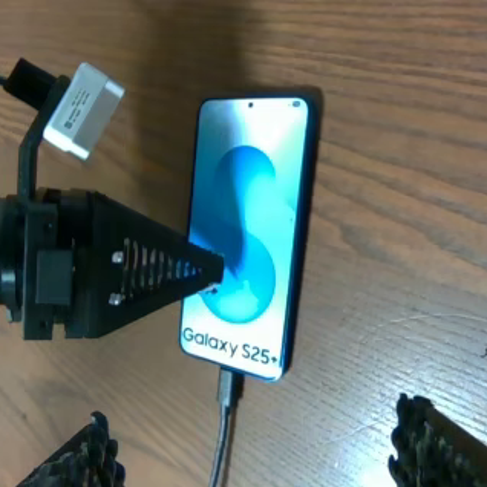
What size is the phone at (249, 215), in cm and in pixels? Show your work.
True size ≈ 15.7 cm
Edges: (236, 370), (260, 96)
Size in pixels = √((260 − 236)² + (370 − 96)²) = 275 px
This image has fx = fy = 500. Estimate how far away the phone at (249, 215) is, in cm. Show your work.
Distance = focal length × true size ÷ size in pixels = 500 × 15.7 ÷ 275 = 28.5 cm
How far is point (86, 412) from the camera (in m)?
0.412
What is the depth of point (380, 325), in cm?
24.7
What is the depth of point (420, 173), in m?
0.231
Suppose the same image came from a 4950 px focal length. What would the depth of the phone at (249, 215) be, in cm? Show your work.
Distance = focal length × true size ÷ size in pixels = 4950 × 15.7 ÷ 275 = 282.6 cm
